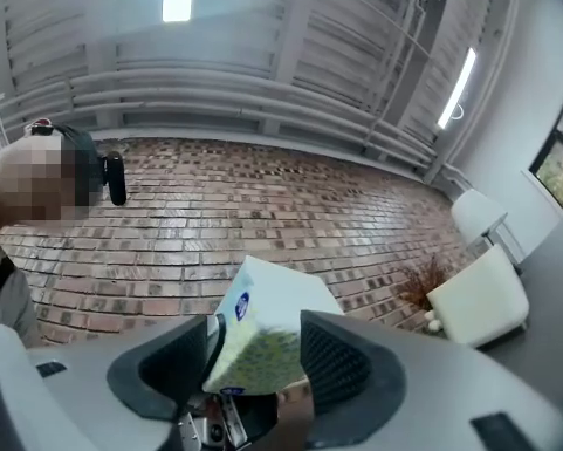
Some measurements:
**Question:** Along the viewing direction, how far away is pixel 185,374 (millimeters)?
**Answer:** 74

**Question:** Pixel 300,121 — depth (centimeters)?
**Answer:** 153.3

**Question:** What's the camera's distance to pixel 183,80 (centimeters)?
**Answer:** 105.1

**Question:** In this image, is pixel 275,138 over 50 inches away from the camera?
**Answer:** yes

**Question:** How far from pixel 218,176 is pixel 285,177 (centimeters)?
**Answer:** 44.6

